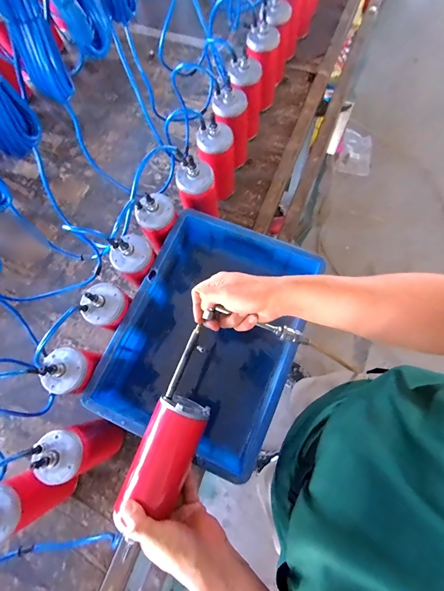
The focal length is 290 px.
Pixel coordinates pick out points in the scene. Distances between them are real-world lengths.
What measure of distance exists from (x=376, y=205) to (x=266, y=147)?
1024 mm

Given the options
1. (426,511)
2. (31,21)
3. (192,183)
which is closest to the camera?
(426,511)

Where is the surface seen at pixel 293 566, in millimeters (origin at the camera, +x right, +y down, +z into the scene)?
(82, 315, 339)

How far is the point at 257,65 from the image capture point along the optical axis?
2.109ft

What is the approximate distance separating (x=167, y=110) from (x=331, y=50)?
0.544m

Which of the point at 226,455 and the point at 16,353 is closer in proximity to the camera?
the point at 226,455

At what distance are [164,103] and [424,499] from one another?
39.15 inches

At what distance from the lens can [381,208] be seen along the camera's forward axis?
1517mm

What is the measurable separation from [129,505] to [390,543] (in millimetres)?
289

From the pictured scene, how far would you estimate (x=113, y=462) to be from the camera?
22.43 inches

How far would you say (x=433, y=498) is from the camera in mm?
205

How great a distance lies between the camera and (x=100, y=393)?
495 mm

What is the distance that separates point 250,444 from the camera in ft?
1.504

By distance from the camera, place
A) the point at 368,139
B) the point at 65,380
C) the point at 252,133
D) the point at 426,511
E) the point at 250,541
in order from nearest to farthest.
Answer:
the point at 426,511, the point at 65,380, the point at 252,133, the point at 250,541, the point at 368,139

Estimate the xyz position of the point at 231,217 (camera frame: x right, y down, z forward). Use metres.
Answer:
(0.024, -0.192, 0.715)

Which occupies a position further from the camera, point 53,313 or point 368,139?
point 368,139

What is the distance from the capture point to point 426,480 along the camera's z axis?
21.6 centimetres

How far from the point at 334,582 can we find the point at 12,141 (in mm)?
602

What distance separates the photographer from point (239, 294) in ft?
1.293

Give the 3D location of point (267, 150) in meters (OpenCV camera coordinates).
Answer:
(0.120, -0.382, 0.769)

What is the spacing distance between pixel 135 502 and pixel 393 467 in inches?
11.86

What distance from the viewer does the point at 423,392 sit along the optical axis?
369 millimetres

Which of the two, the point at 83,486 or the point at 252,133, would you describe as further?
the point at 252,133
